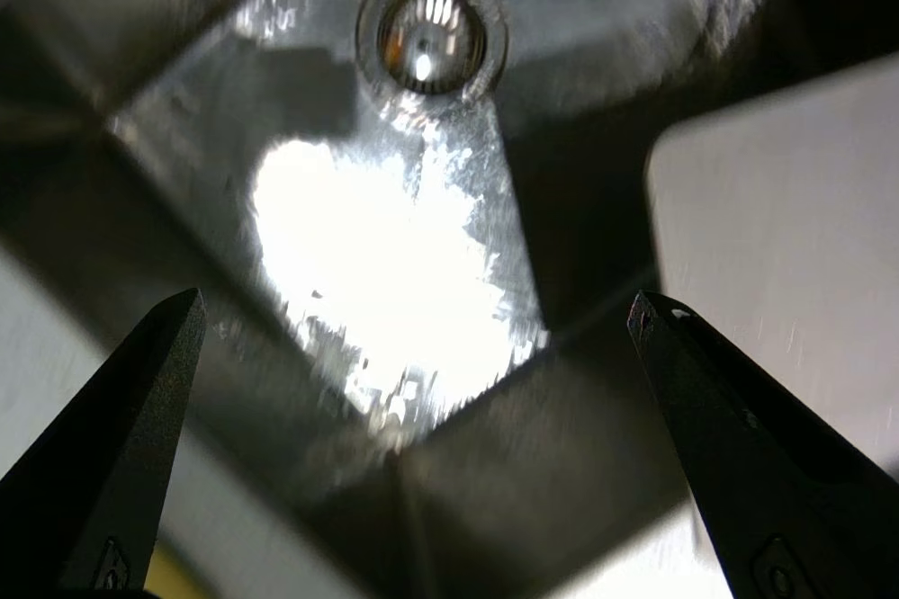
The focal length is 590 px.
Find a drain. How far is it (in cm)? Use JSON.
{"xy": [432, 32], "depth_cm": 43.2}
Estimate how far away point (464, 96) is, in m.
0.454
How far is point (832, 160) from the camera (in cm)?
27.7
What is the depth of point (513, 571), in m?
0.376
